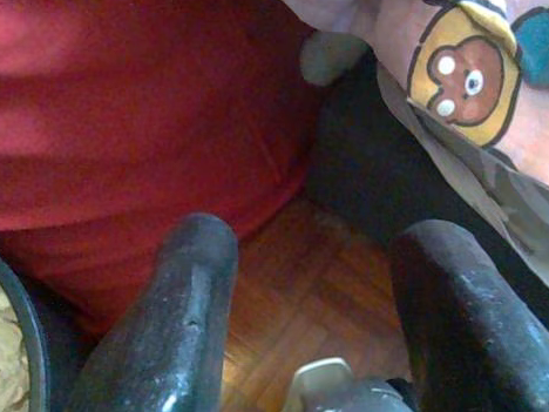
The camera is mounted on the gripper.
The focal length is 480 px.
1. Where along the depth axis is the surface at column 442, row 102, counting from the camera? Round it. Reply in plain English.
It's 27 centimetres away.
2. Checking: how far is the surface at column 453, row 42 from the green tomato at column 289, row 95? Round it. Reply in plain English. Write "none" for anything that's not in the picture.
none
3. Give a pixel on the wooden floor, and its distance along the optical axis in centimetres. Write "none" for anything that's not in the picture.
column 298, row 291, 60 centimetres
